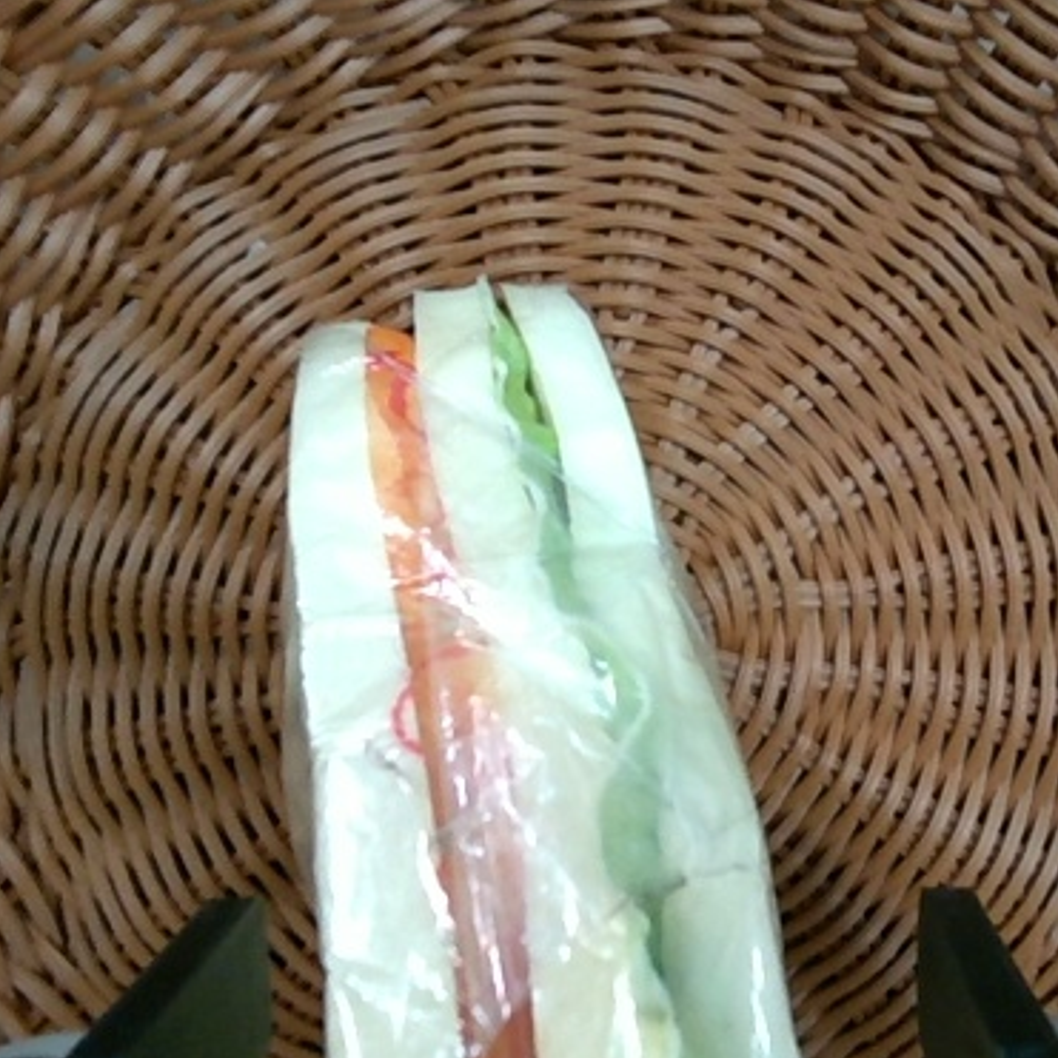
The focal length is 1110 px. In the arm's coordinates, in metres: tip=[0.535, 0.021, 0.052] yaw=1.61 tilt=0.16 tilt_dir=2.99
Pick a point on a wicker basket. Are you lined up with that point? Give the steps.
Wicker basket: pixel (1036, 300)
Going straight down, the gripper lands at: (585, 858)
Gap right in the image ≈ 0.085 m
Gap up in the image ≈ 0.090 m
Image right, in the arm's axes = (cos(yaw), sin(yaw)) = (cos(1.61), sin(1.61)) = (-0.039, 0.999)
Image up, in the arm's axes = (-sin(yaw), cos(yaw)) = (-0.999, -0.039)
Move = gap right × image right + gap up × image up = 0.085 × (-0.039, 0.999) + 0.090 × (-0.999, -0.039) = (-0.093, 0.081) m
Target = tip + move = (0.535, 0.021) + (-0.093, 0.081) = (0.442, 0.102) m
Distance to move = √((-0.093)² + 0.081²) = 0.123 m
Lined up (within 0.02 m)? 0.123 ≥ 0.02, so no
